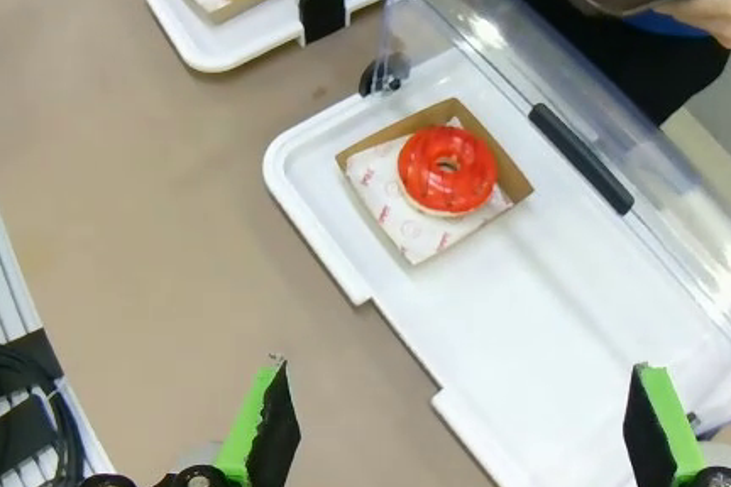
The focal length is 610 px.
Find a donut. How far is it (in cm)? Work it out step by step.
Pixel: (449, 173)
Endpoints: (398, 170), (496, 170)
Span in pixels = 496 − 398 = 98 px
Real span ≈ 9.1 cm
Depth = focal length × real span ÷ span in pixels = 610 × 9.1 ÷ 98 = 56.6 cm
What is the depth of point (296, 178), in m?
0.558
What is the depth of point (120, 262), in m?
0.506
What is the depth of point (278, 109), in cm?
60.6
